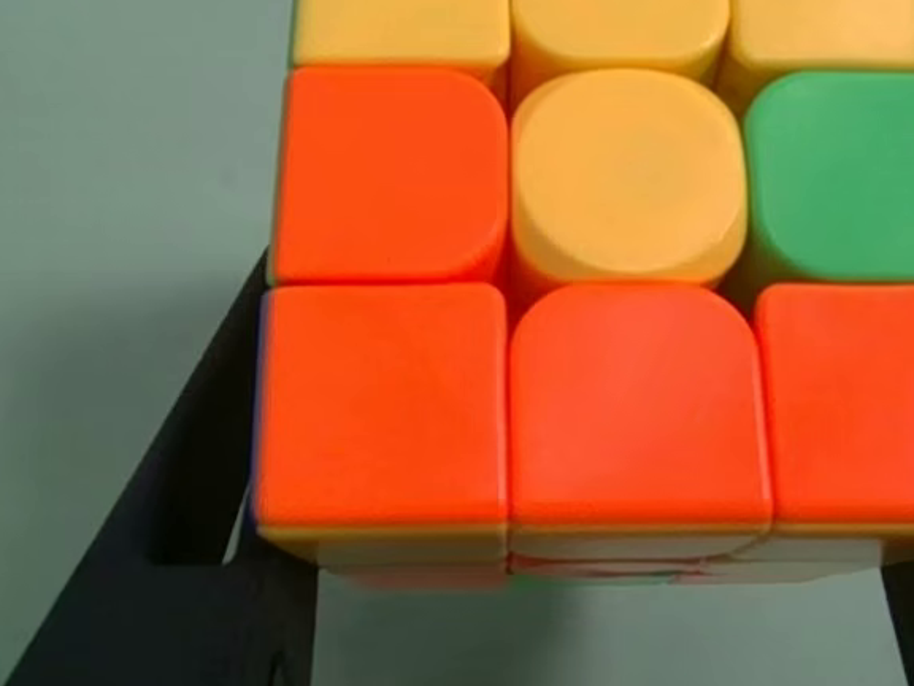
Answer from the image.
What's the cube's width in cm?
Answer: 2.0cm, roughly.
What's the z-distance of the cube from the camera in cm?
Answer: It's roughly 8.5cm from the lens.
